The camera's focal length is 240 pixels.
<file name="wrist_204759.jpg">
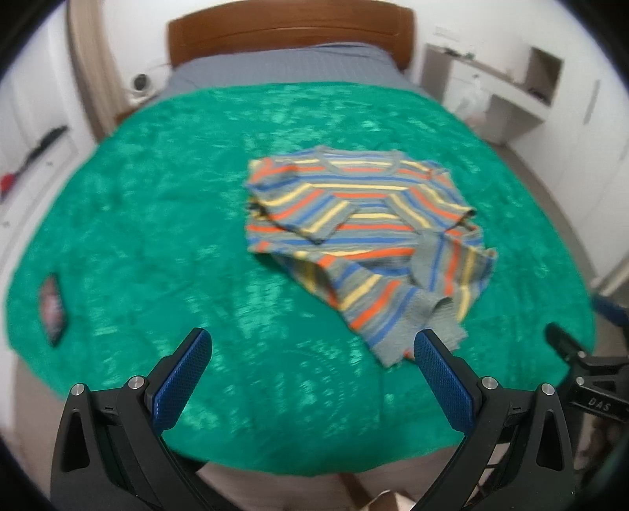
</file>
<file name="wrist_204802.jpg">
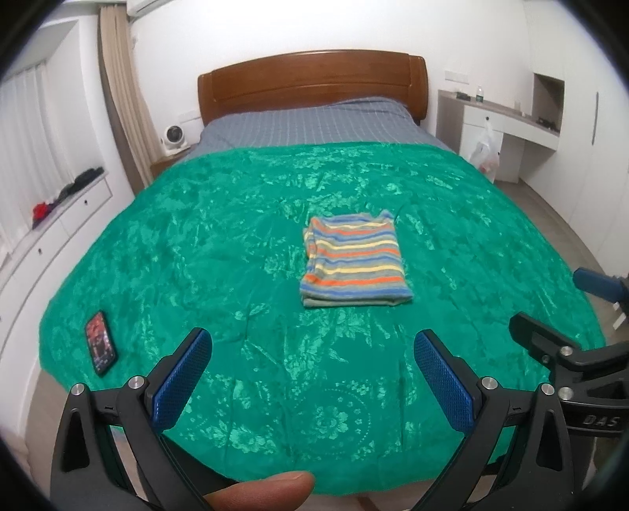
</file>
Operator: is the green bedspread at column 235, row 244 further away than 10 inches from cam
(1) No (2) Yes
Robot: (2)
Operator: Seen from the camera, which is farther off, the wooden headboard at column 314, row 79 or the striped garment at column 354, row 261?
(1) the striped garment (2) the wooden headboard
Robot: (2)
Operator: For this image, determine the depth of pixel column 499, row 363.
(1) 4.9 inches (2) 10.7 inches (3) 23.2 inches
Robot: (2)
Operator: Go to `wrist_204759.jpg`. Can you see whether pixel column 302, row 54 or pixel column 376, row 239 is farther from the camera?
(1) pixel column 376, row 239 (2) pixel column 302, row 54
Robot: (2)
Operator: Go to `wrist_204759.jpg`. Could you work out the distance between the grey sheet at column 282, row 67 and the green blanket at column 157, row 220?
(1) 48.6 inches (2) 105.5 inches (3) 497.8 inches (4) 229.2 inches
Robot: (1)
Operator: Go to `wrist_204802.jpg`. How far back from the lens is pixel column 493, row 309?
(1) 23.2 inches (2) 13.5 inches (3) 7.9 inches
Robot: (2)
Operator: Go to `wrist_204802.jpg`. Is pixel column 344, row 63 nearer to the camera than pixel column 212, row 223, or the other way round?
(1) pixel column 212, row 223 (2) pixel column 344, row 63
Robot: (1)
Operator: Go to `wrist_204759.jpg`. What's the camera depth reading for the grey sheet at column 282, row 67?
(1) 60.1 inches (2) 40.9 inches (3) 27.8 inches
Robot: (2)
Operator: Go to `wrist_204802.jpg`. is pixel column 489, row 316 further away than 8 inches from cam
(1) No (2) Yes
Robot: (2)
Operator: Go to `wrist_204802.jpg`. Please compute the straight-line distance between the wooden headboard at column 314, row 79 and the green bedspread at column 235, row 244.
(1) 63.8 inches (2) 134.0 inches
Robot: (1)
